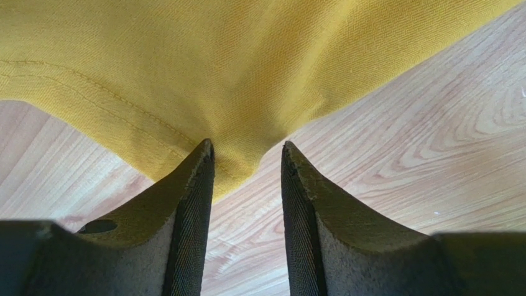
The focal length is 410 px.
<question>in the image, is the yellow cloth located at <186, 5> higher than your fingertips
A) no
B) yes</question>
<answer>B)</answer>
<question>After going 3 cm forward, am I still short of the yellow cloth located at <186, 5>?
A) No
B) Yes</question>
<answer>A)</answer>
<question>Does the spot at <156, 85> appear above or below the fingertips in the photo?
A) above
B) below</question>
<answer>A)</answer>
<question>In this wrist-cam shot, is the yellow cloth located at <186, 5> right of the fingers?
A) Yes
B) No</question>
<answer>B)</answer>
